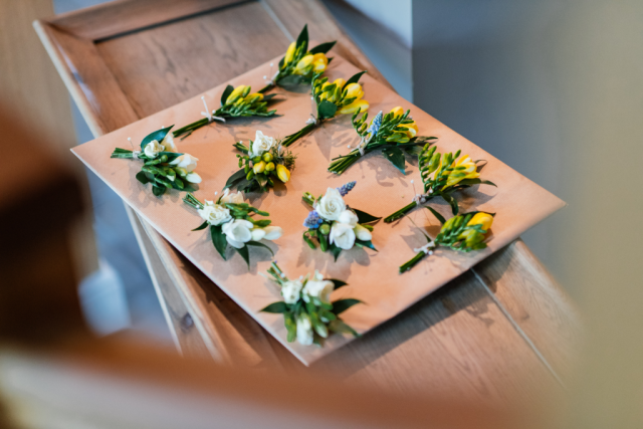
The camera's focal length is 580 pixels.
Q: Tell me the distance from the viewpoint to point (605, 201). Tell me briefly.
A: About 73.4 cm.
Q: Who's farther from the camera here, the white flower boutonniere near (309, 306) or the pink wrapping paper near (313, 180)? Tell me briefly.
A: I think the pink wrapping paper.
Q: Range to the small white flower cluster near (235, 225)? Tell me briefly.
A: The small white flower cluster near (235, 225) sits about 56.8 cm away.
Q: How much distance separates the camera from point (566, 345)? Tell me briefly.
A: Depth: 54.4 cm.
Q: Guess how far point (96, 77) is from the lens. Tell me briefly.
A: Maybe 78.2 cm.
